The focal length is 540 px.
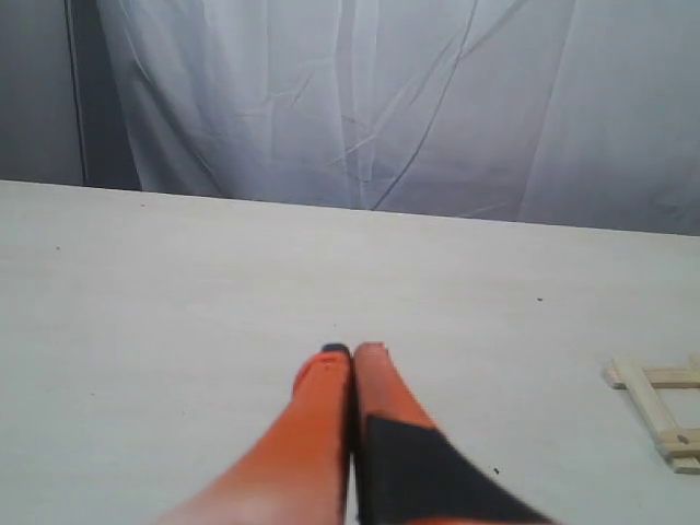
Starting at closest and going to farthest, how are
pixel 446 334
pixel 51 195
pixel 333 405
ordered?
pixel 333 405 < pixel 446 334 < pixel 51 195

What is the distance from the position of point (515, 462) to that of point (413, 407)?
314 millimetres

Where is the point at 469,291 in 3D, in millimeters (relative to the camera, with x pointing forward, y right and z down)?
(555, 125, 55)

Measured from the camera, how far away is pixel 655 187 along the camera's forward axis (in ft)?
2.798

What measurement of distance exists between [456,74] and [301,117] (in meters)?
0.232

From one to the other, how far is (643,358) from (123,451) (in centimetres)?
42.8

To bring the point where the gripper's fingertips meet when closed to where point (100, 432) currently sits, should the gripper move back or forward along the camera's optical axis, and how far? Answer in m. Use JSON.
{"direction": "forward", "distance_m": 0.226}

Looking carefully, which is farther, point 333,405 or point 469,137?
point 469,137

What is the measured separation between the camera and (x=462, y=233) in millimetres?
683

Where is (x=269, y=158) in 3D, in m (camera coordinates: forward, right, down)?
(0.834, -0.122, -0.125)

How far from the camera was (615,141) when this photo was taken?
81.6 cm

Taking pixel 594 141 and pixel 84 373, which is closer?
pixel 84 373

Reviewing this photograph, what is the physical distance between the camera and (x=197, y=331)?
446 millimetres

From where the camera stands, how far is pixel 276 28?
74.3 centimetres

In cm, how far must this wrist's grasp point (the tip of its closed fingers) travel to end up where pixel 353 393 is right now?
2.3

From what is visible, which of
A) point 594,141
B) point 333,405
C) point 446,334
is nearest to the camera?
point 333,405

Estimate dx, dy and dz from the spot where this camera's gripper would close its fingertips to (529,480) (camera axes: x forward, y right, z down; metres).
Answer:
(0.229, 0.115, 0.123)

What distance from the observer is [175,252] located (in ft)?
1.832

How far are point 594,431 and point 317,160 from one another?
55.7 cm

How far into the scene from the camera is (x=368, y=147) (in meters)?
0.820

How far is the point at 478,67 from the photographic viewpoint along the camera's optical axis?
2.504ft

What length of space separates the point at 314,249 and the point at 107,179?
0.543 meters

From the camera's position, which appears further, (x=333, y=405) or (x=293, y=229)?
(x=293, y=229)

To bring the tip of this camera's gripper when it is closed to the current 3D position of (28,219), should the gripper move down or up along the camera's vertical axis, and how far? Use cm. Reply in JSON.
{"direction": "up", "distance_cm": 5.2}

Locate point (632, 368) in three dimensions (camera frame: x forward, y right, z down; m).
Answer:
(0.449, 0.235, 0.107)

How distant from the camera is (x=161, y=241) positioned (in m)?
0.576

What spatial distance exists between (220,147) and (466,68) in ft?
1.275
